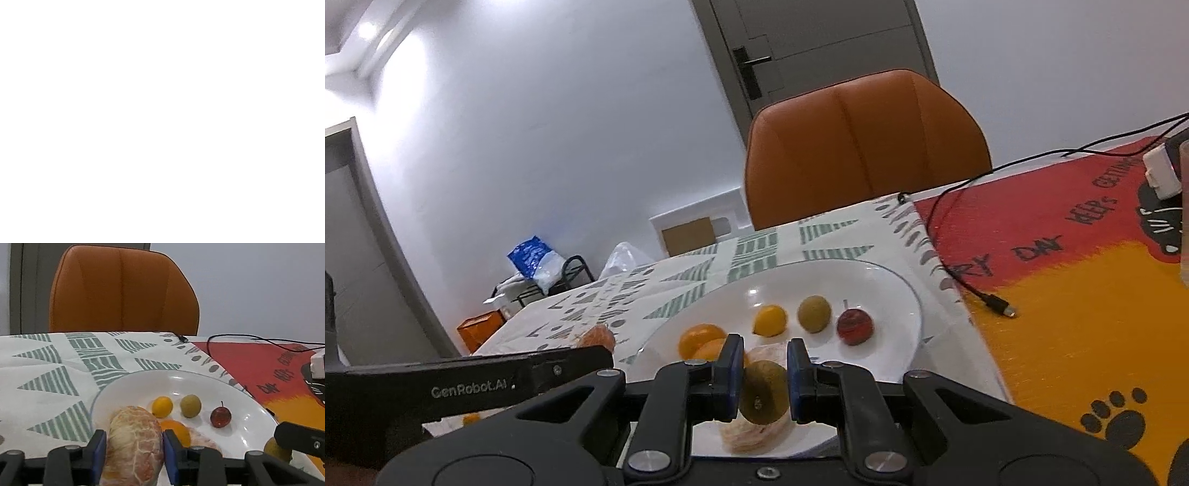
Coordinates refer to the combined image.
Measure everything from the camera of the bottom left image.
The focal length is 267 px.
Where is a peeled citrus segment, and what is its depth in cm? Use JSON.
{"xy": [133, 452], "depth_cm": 12.5}
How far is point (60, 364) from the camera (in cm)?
38.0
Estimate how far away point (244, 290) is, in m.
0.992
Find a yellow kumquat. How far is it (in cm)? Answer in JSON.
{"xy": [162, 407], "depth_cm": 29.7}
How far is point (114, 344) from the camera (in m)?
0.472
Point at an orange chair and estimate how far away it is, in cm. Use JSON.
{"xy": [124, 292], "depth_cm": 77.3}
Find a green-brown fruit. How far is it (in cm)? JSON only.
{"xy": [190, 406], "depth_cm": 30.5}
